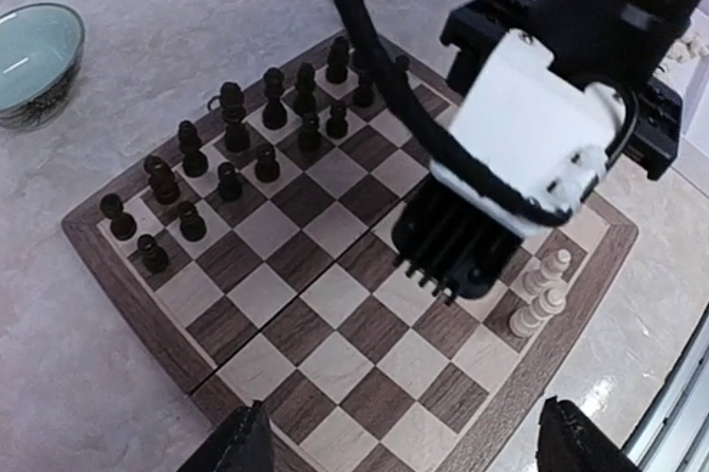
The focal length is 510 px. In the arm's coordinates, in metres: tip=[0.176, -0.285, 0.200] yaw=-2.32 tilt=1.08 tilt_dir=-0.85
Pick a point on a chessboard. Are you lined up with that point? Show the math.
Chessboard: pixel (393, 392)
Going straight down, the gripper lands at: (342, 465)
Offset right in the picture ≈ 0.027 m
Offset up in the picture ≈ 0.041 m
Picture right, in the arm's axes = (cos(yaw), sin(yaw)) = (cos(-2.32), sin(-2.32)) = (-0.681, -0.732)
Picture up, in the arm's axes = (-sin(yaw), cos(yaw)) = (0.732, -0.681)
Move = offset right · picture right + offset up · picture up = 0.027 · (-0.681, -0.732) + 0.041 · (0.732, -0.681) = (0.012, -0.048) m
Target = tip + move = (0.176, -0.285) + (0.012, -0.048) = (0.188, -0.333) m
Length of the move = √(0.012² + (-0.048)²) = 0.049 m
Lined up (within 0.02 m)? 0.049 ≥ 0.02, so no
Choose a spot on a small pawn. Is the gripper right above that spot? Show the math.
Small pawn: pixel (193, 228)
Going straight down, the gripper lands at: (342, 465)
Offset right in the picture ≈ -0.093 m
Offset up in the picture ≈ 0.125 m
Picture right, in the arm's axes = (cos(yaw), sin(yaw)) = (cos(-2.32), sin(-2.32)) = (-0.681, -0.732)
Picture up, in the arm's axes = (-sin(yaw), cos(yaw)) = (0.732, -0.681)
Move = offset right · picture right + offset up · picture up = -0.093 · (-0.681, -0.732) + 0.125 · (0.732, -0.681) = (0.155, -0.017) m
Target = tip + move = (0.176, -0.285) + (0.155, -0.017) = (0.331, -0.302) m
Length of the move = √(0.155² + (-0.017)²) = 0.156 m
Lined up (within 0.02 m)? 0.156 ≥ 0.02, so no
